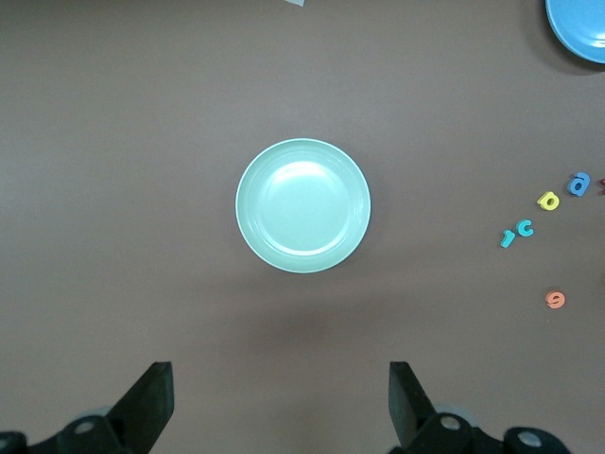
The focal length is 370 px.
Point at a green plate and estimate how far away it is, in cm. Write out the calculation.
Position in the image: (303, 193)
Edges: (255, 158), (350, 253)
Apparent span = sqrt((350 - 255)**2 + (253 - 158)**2) = 134 px
Actual span ~ 19.9 cm
Depth = focal length * actual span / apparent span = 370 * 19.9 / 134 = 54.9 cm
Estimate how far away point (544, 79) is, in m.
0.535
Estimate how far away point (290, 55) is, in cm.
53.6
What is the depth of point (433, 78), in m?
0.537
